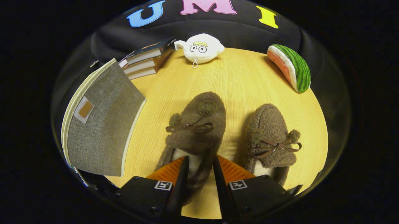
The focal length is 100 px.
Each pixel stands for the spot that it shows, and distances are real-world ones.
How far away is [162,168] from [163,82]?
1.017ft

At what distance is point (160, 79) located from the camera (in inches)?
12.80

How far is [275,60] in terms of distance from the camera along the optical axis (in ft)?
0.936

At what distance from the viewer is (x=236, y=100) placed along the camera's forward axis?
0.781 ft

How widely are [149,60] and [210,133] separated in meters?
0.354

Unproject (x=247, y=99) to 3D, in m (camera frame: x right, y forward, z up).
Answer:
(0.112, 0.237, 0.047)

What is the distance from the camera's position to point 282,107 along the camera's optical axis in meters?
0.214

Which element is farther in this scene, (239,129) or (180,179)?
(239,129)

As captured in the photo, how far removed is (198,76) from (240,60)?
0.231 metres

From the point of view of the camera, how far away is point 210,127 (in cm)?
15.0

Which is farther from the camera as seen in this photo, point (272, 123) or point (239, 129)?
point (239, 129)

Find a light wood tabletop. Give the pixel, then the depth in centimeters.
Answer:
(236, 80), 27.8 centimeters

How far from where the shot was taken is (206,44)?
0.925ft

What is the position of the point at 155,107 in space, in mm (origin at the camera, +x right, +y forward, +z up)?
(-127, 256, 25)

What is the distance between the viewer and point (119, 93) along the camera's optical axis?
0.169 m

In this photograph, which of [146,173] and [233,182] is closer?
[233,182]

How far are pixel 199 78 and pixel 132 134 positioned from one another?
269mm

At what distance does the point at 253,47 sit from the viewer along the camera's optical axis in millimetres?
487
